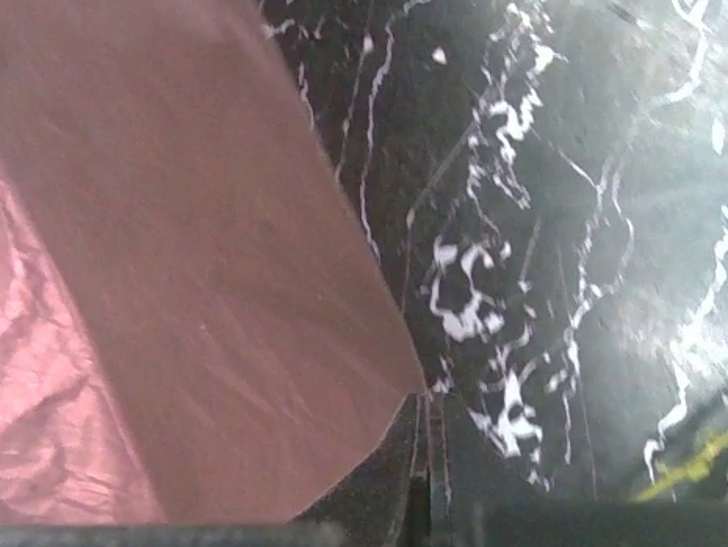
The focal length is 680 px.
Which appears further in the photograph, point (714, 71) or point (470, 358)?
point (470, 358)

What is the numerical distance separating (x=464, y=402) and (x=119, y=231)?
163 mm

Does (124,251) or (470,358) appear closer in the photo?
(470,358)

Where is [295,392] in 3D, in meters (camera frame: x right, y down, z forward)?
(-0.029, 0.052, 0.300)

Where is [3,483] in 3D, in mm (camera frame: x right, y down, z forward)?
(-175, 103, 346)

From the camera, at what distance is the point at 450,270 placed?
270 millimetres

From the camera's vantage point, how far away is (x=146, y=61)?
278 millimetres

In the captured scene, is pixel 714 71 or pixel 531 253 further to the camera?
pixel 531 253

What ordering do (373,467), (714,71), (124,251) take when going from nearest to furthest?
(373,467) → (714,71) → (124,251)

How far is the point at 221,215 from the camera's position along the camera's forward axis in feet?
0.947

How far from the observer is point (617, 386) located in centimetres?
26.4

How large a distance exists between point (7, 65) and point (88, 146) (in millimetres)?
43

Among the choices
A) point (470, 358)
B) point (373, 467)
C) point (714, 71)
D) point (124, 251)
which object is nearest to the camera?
point (373, 467)

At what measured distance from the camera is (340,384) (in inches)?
11.63

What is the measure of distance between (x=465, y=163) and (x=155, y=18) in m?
0.130

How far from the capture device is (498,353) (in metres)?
0.275

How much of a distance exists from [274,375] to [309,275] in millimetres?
49

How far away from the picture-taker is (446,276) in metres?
0.272

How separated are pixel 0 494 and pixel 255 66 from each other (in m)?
0.245

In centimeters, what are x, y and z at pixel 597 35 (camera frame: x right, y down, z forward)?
(8.0, -8.1, 22.9)

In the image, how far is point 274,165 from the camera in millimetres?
277

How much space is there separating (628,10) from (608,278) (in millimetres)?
95

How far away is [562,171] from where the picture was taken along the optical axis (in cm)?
24.6
